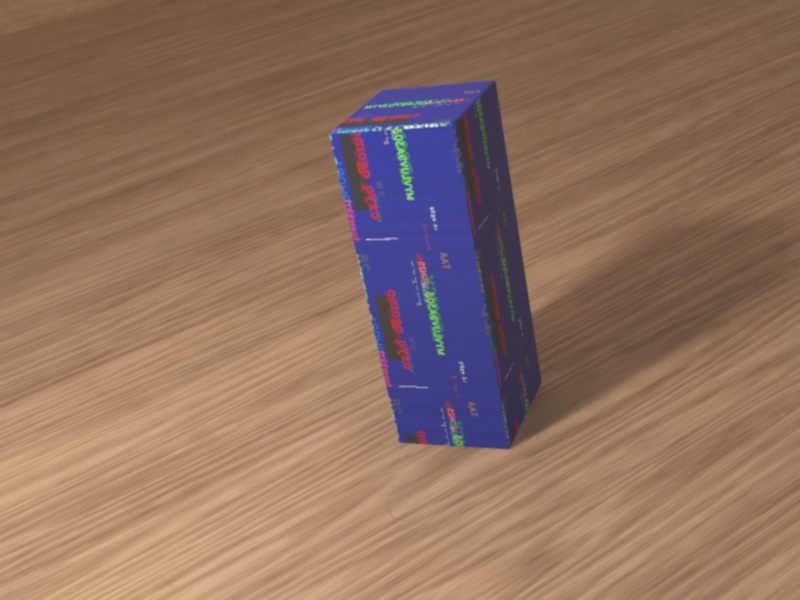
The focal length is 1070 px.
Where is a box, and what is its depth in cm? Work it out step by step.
Location: (441, 261)
Endpoints: (409, 88), (464, 446)
Size in pixels = √((464 − 409)² + (446 − 88)²) = 362 px
True size ≈ 20.4 cm
Distance = focal length × true size ÷ size in pixels = 1070 × 20.4 ÷ 362 = 60.3 cm
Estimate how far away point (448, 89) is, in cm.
57.9
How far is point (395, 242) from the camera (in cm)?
56.4
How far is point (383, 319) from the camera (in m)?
0.59
